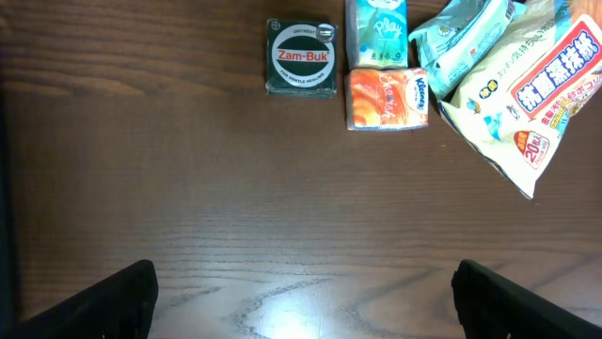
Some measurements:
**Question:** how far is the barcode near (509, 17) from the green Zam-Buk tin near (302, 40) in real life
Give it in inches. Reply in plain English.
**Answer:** They're about 7.6 inches apart.

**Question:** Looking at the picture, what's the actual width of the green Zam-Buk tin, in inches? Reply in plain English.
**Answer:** I'd estimate 2.4 inches.

